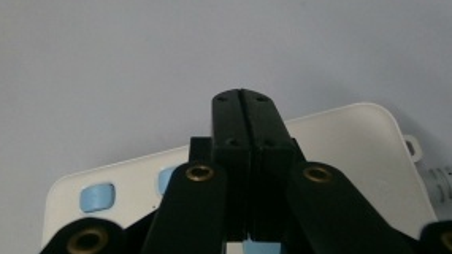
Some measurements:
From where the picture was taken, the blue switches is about 6in away.
